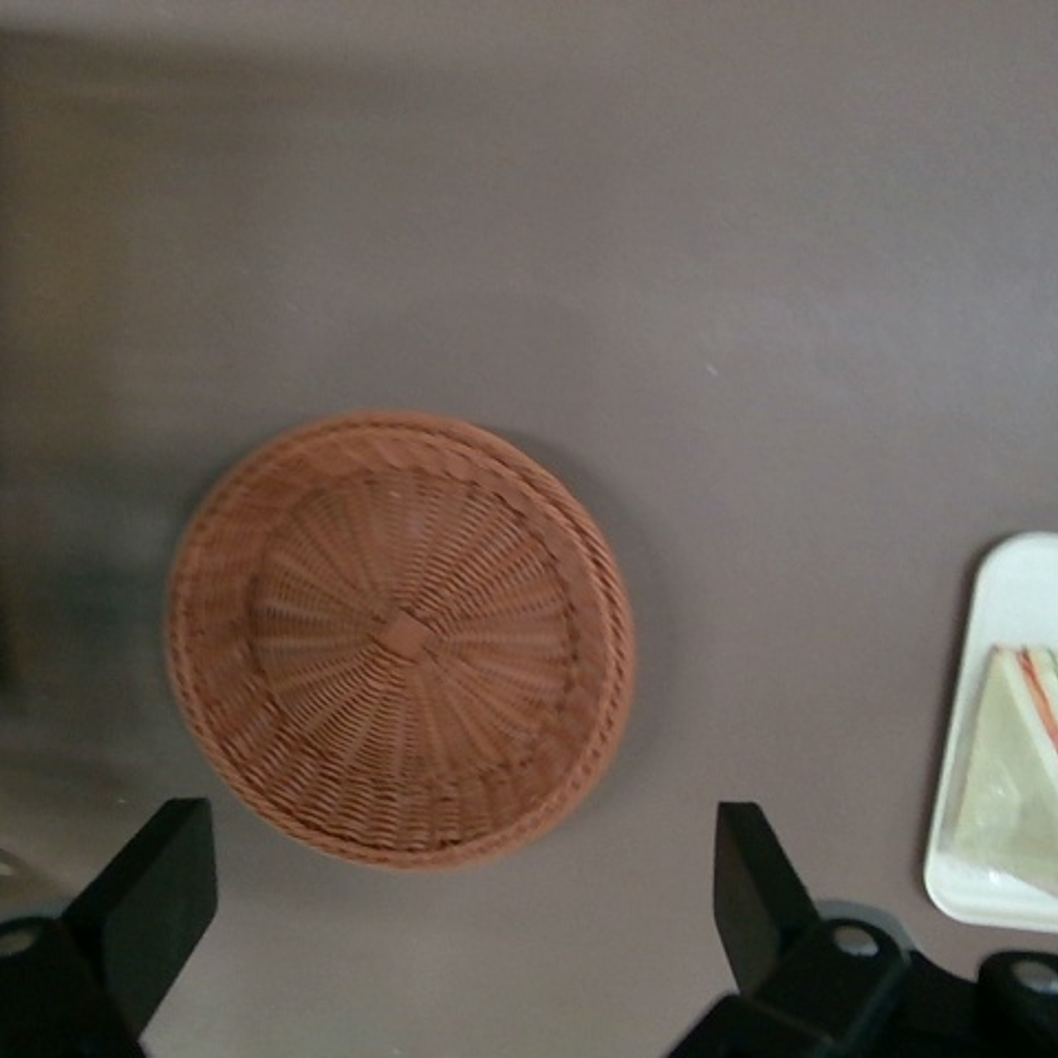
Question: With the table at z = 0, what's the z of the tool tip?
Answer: 15.4 inches

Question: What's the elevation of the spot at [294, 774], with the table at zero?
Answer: 1.1 inches

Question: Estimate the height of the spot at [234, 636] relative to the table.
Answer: 0.7 inches

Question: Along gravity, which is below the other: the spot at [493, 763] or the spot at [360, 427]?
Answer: The spot at [493, 763]

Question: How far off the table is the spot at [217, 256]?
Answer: 0.0 inches

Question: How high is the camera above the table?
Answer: 21.3 inches

